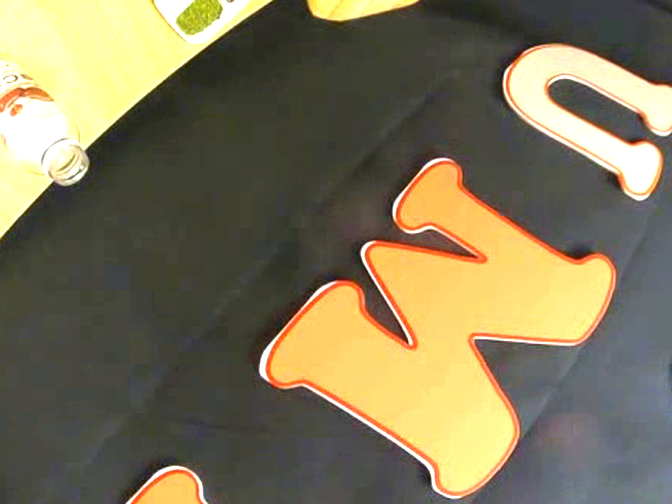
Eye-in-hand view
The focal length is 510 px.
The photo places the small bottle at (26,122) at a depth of thirty-three centimetres.
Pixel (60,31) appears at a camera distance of forty-two centimetres.
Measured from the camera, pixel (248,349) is fifty-three centimetres away.
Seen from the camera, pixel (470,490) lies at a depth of forty-seven centimetres.
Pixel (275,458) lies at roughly forty-nine centimetres from the camera.
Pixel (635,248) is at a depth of fifty-six centimetres.
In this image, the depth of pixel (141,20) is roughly fifty-one centimetres.
